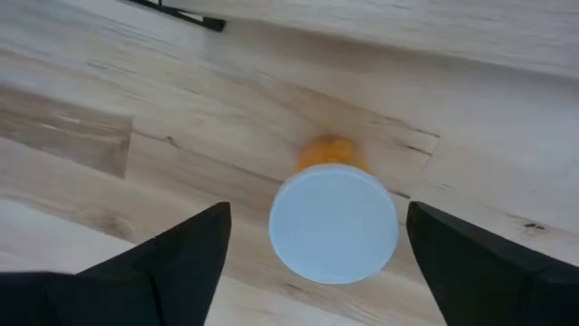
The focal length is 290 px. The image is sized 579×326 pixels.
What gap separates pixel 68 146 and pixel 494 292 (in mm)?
218

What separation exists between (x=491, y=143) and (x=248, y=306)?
179 millimetres

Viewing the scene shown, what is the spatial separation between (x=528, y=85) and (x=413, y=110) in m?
0.054

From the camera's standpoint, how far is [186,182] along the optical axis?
0.580 ft

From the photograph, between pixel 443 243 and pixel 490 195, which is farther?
pixel 490 195

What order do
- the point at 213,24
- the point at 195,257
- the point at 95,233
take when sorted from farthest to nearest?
the point at 95,233, the point at 213,24, the point at 195,257

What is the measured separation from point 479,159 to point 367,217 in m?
0.094

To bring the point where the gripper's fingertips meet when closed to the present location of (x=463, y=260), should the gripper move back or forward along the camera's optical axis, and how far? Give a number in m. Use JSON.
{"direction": "back", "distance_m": 0.034}

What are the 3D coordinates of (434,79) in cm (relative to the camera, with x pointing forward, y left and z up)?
(14.4, -7.0, 4.2)

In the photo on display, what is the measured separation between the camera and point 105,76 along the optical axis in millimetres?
162

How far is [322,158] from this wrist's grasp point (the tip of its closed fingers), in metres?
0.041

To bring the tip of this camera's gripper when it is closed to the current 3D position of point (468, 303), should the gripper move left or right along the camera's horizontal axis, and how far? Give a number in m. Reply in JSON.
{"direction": "right", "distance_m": 0.034}

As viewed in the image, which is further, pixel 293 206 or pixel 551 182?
pixel 551 182

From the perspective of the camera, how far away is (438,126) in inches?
5.94

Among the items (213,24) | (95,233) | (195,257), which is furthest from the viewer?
(95,233)

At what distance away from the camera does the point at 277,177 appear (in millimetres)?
169

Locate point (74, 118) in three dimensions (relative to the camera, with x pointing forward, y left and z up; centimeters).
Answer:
(17.1, 12.8, 2.7)

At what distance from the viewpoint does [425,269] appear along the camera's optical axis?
0.093 m

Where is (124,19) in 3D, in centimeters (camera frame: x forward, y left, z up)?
(15.1, 8.7, 7.5)

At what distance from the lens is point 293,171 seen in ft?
0.548

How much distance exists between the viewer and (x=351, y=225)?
0.329 feet

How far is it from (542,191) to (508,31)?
4.09 inches

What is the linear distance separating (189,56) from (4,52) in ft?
0.353

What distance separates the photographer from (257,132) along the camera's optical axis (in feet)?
0.533

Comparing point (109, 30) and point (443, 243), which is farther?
point (109, 30)

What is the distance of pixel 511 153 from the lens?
0.151m

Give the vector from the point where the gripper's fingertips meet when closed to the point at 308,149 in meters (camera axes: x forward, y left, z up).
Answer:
(0.050, 0.001, 0.026)
